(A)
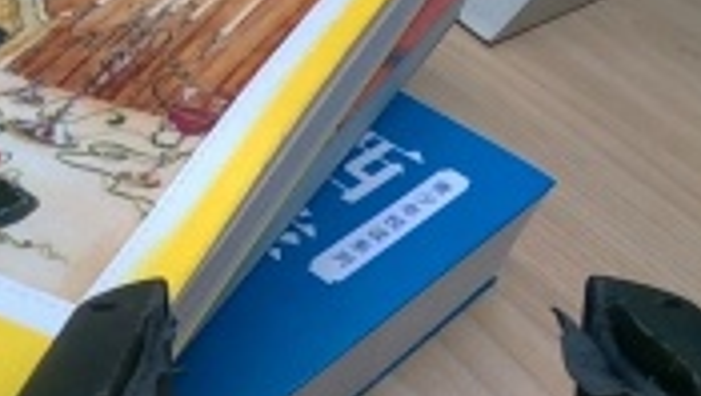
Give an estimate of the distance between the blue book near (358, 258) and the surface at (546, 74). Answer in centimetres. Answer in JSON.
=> {"estimate_cm": 14.8}
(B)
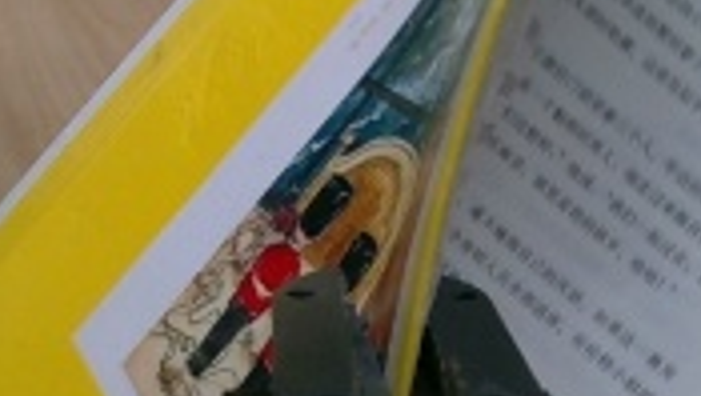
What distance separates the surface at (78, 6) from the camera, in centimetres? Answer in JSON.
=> {"estimate_cm": 51.9}
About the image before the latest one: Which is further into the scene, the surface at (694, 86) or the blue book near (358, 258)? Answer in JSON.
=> {"estimate": "surface at (694, 86)"}
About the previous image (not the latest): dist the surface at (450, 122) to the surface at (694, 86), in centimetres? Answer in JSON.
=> {"estimate_cm": 14.4}
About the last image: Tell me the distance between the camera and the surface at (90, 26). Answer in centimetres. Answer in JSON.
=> {"estimate_cm": 49.9}
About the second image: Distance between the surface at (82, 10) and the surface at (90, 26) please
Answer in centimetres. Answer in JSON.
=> {"estimate_cm": 2.0}
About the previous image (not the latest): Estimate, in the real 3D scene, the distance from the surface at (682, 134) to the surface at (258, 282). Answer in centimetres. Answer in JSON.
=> {"estimate_cm": 18.3}
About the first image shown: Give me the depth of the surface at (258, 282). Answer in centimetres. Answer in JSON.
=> {"estimate_cm": 17.0}
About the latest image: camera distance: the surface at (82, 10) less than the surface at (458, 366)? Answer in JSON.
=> {"estimate": false}
